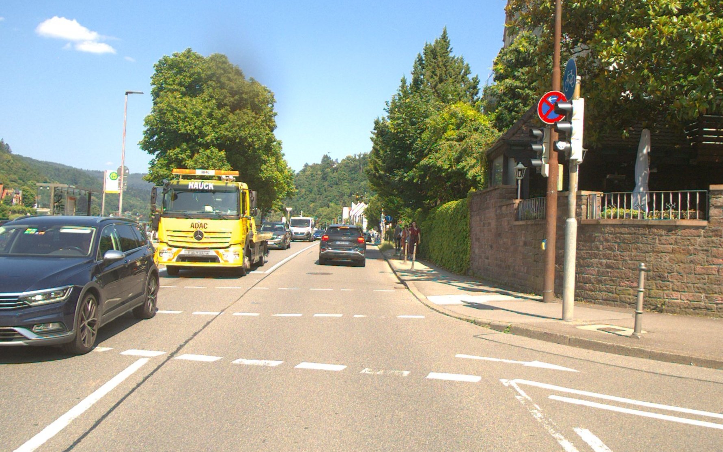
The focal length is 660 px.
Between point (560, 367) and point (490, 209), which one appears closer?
point (560, 367)

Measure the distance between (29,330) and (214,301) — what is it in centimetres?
582

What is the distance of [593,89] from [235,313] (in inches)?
358

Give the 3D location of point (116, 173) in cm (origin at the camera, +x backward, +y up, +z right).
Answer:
(-3221, 249, -1208)

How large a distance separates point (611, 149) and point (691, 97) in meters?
5.40

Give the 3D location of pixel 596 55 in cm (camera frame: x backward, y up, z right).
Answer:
(-1251, 311, 449)

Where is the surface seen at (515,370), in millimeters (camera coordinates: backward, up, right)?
(-6762, -1415, 1579)

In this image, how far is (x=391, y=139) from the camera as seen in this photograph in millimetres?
31395

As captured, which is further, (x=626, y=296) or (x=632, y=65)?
(x=632, y=65)

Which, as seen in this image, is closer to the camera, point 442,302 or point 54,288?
point 54,288

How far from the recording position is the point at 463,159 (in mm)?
25244

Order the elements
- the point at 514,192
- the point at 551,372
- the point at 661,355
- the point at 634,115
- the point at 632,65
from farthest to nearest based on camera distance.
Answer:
1. the point at 514,192
2. the point at 634,115
3. the point at 632,65
4. the point at 661,355
5. the point at 551,372

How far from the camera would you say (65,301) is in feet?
23.5

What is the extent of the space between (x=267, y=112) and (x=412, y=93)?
115 ft

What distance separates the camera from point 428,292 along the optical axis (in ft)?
47.9

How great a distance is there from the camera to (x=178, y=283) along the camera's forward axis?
16132 mm

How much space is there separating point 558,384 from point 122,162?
28.7 m

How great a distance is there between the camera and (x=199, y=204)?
749 inches

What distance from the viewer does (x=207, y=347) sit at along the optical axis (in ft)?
25.9

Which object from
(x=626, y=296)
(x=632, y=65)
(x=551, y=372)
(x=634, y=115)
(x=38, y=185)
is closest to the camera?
(x=551, y=372)

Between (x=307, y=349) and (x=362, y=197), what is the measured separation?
69.5 meters

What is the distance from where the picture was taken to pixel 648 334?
27.8 feet

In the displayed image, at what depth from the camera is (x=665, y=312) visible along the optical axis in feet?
35.2
